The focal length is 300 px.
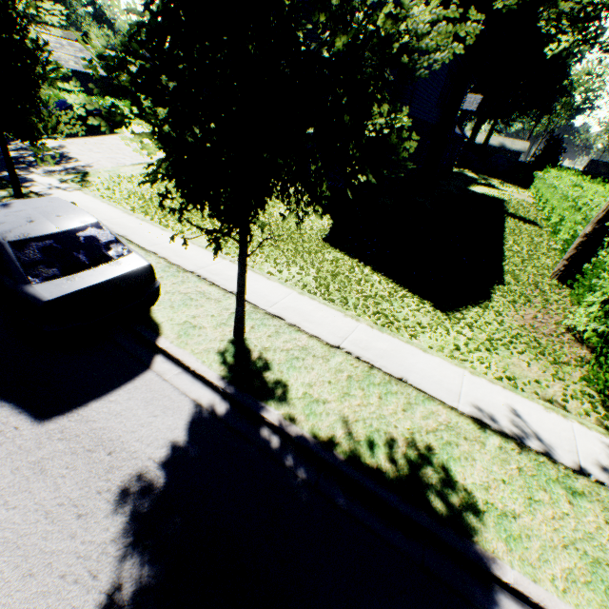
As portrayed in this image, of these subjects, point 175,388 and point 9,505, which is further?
point 175,388

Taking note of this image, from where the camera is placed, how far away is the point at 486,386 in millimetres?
5648

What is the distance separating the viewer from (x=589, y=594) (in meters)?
3.16

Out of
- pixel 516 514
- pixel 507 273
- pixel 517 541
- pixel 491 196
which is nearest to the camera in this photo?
pixel 517 541

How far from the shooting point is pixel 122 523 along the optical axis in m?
3.08

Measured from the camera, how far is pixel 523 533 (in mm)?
3559

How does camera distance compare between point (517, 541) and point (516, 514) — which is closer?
point (517, 541)

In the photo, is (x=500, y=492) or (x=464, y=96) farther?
(x=464, y=96)

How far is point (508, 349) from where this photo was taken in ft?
22.9

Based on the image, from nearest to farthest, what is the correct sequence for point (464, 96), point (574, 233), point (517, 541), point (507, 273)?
point (517, 541) → point (507, 273) → point (574, 233) → point (464, 96)

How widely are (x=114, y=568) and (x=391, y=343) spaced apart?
522cm

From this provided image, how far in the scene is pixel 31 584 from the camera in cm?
261

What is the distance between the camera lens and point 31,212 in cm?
496

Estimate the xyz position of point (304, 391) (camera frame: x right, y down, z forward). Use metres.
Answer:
(-0.01, 1.37, 4.80)

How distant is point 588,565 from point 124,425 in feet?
18.6

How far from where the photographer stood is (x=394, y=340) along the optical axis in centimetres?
641

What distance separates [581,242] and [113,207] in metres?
14.5

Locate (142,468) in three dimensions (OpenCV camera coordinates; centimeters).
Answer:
(-189, 191, 355)

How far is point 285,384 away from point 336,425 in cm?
101

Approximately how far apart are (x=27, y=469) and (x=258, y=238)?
8003mm

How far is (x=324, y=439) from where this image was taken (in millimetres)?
4152

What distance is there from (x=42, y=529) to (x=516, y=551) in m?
4.93

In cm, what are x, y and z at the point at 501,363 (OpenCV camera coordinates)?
(424, 126, 654)
